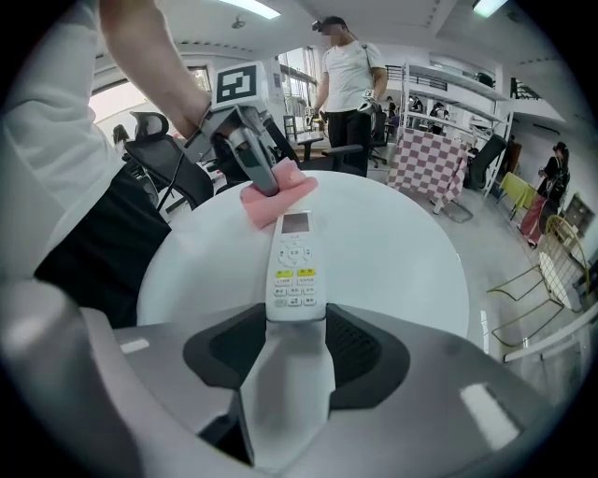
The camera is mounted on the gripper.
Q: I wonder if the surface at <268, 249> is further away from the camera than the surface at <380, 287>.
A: Yes
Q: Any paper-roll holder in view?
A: No
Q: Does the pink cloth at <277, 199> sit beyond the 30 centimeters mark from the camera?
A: No
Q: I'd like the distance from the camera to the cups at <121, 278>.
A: This photo doesn't show any cups.
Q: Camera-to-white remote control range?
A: 12.3 centimeters.
